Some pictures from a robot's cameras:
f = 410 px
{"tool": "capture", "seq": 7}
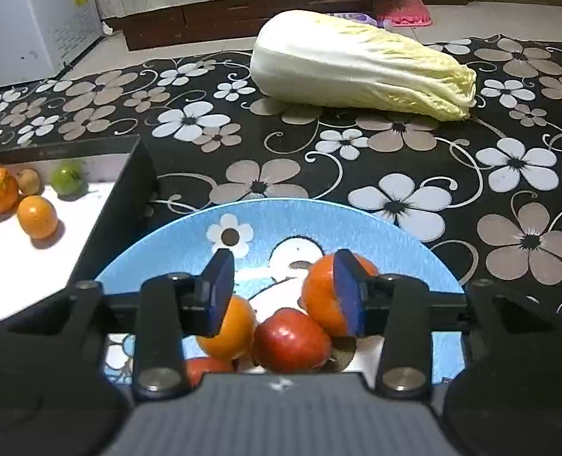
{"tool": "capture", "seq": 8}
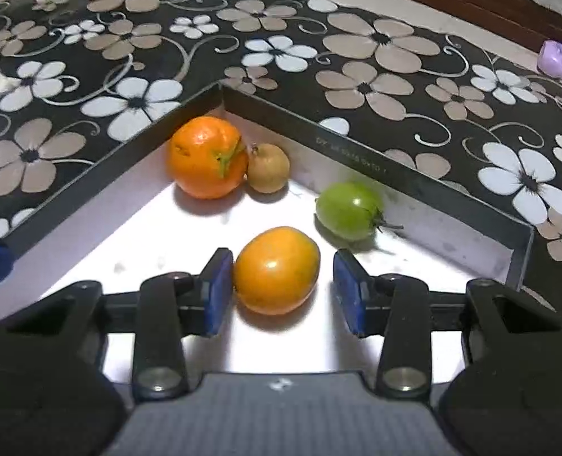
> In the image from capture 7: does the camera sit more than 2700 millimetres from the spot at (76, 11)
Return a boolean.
False
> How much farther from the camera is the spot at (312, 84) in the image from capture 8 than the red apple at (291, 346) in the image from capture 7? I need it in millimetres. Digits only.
104
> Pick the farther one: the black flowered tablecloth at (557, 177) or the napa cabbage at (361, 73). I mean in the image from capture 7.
napa cabbage
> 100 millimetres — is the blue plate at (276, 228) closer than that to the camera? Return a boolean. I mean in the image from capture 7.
False
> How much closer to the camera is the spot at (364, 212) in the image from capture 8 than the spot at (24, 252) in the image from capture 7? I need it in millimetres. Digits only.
101
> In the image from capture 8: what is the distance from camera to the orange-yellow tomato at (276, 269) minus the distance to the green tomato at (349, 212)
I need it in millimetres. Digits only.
-45
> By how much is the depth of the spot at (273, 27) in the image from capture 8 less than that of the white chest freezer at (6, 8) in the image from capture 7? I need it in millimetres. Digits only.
1041
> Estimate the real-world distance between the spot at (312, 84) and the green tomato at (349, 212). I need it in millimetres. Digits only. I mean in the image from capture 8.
137
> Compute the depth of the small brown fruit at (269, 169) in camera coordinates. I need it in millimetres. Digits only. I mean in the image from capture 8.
204
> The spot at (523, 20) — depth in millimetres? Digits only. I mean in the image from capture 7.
1620
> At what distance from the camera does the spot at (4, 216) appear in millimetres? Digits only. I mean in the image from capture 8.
200
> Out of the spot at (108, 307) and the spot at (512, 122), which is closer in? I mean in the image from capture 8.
spot at (108, 307)
